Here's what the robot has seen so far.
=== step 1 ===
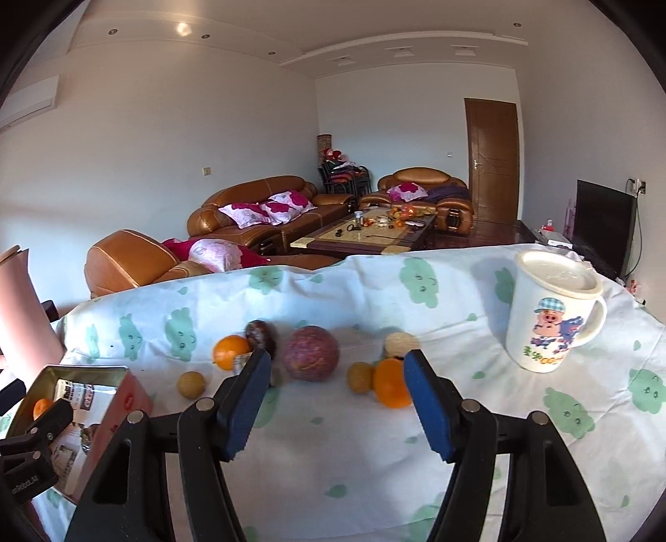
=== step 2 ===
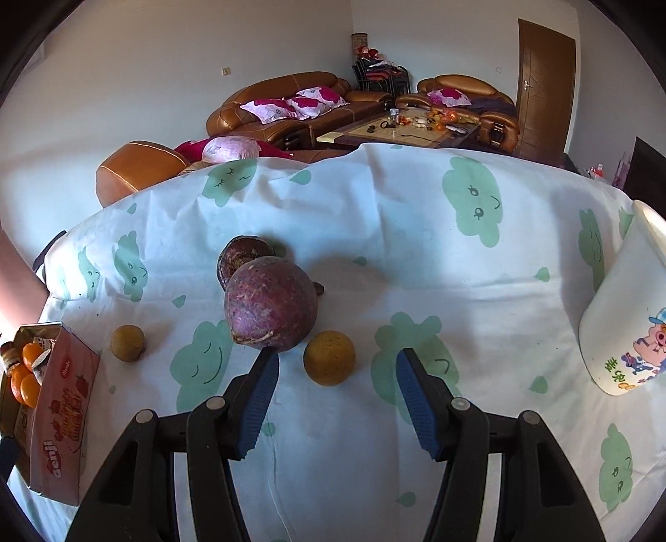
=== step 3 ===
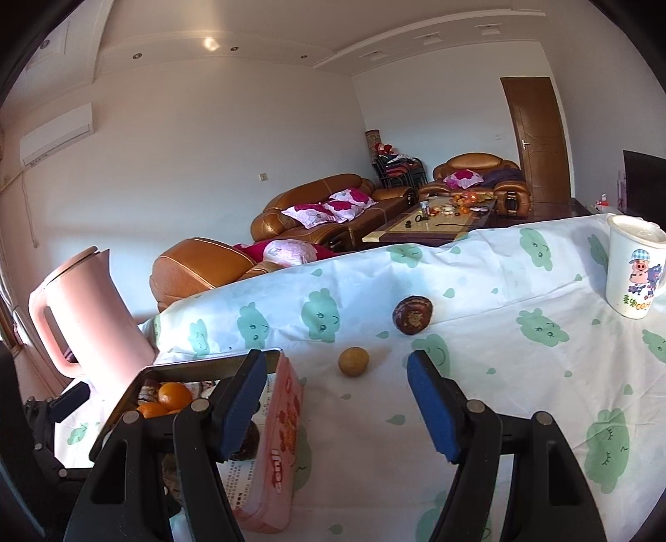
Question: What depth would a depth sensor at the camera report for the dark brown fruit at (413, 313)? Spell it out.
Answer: Twenty-five centimetres.

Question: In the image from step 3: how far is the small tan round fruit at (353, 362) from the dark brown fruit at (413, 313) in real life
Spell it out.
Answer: Eight centimetres.

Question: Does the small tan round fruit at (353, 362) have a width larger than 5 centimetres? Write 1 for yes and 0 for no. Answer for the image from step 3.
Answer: 0

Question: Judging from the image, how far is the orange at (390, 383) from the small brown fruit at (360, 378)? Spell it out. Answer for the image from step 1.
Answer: Three centimetres.

